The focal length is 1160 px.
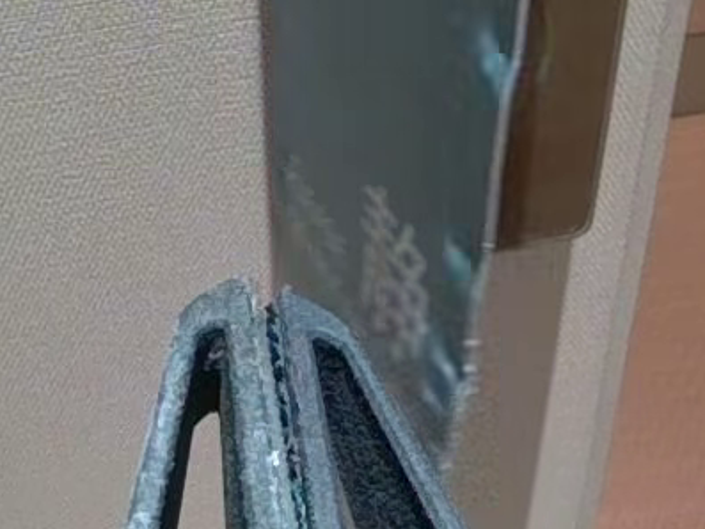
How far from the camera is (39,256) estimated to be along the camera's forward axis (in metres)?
0.267

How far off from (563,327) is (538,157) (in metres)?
0.076

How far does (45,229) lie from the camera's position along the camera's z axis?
0.264 m

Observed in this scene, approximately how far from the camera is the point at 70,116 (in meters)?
0.251

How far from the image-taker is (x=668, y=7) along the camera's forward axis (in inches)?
11.30

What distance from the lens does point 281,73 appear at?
250 millimetres

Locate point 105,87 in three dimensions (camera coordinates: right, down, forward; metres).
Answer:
(-0.054, -0.038, 0.251)

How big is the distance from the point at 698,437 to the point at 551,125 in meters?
0.499

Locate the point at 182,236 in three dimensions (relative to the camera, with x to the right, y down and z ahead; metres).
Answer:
(-0.041, -0.006, 0.276)

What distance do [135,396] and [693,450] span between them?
493 mm

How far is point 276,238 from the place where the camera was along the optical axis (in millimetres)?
280

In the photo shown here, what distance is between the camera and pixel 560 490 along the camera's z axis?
36.9 cm

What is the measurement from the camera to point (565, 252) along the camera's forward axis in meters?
0.316

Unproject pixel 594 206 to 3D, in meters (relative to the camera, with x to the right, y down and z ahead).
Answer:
(0.055, -0.013, 0.286)

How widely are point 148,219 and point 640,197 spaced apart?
132 mm

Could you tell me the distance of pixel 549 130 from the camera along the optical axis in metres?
0.268
